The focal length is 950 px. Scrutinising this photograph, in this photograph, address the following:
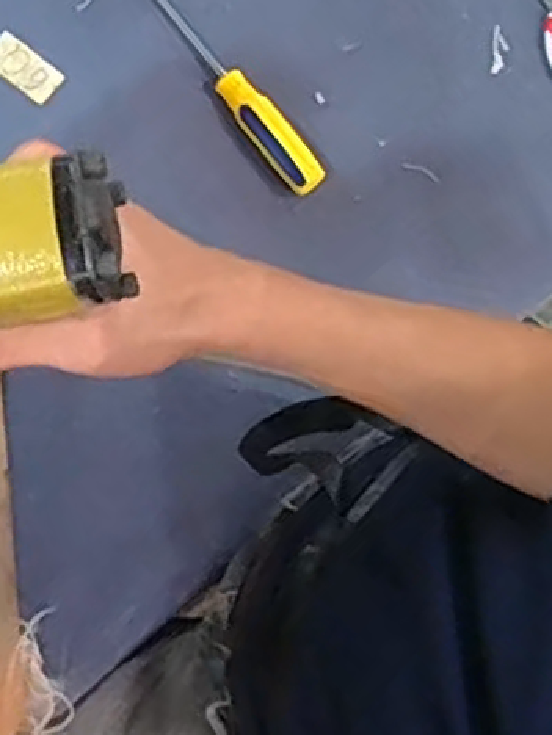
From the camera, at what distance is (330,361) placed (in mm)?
380

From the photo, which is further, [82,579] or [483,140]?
[483,140]

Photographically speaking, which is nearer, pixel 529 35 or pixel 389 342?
pixel 389 342

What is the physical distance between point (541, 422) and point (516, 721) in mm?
138

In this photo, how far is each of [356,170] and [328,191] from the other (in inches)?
1.24

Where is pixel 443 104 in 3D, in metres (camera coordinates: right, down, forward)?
(0.143, -0.226, 0.809)

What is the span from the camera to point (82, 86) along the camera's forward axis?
0.772 metres

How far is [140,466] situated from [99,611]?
116 mm

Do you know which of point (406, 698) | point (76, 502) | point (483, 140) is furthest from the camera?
point (483, 140)

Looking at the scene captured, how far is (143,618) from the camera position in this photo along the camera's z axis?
0.747 m

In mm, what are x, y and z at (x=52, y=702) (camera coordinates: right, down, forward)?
(-168, 251, 719)

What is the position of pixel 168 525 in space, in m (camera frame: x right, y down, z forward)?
(-0.085, 0.124, 0.749)

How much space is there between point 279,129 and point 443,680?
503 mm

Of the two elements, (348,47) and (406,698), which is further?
(348,47)

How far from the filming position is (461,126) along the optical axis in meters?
0.812

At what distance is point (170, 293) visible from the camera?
35.0cm

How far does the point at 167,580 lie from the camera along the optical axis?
751 mm

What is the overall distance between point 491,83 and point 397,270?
18.3cm

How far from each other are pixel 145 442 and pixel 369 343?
387 mm

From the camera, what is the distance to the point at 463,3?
820 mm

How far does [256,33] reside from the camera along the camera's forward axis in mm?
792

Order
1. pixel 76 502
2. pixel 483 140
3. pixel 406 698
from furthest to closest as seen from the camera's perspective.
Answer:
pixel 483 140, pixel 76 502, pixel 406 698

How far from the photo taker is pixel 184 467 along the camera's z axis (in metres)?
0.744
